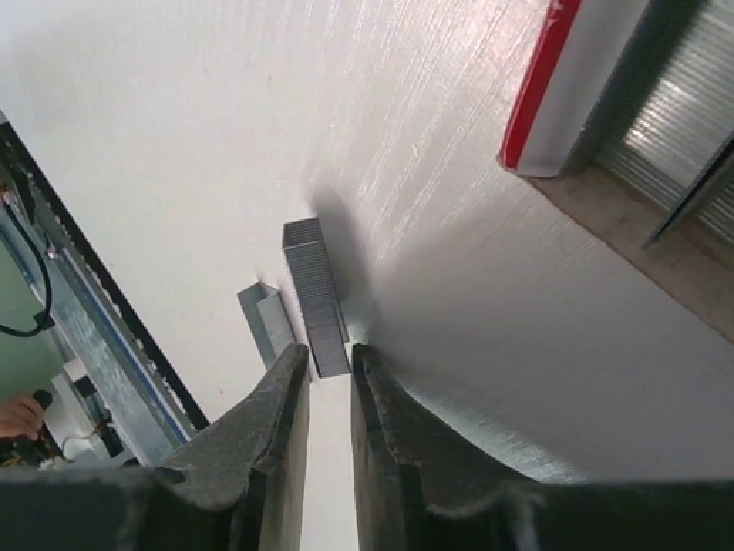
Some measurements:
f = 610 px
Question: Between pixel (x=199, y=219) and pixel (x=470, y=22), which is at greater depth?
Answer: Pixel (x=199, y=219).

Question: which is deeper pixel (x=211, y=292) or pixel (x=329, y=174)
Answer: Pixel (x=211, y=292) is more distant.

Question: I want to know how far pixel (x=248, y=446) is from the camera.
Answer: I'd estimate 8.3 cm.

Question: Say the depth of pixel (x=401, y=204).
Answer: Depth: 11.0 cm.

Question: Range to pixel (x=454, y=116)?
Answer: The camera is 9.0 cm from pixel (x=454, y=116).

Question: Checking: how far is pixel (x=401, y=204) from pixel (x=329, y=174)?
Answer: I get 2.1 cm.

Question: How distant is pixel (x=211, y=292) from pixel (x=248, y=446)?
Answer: The distance is about 14.9 cm.

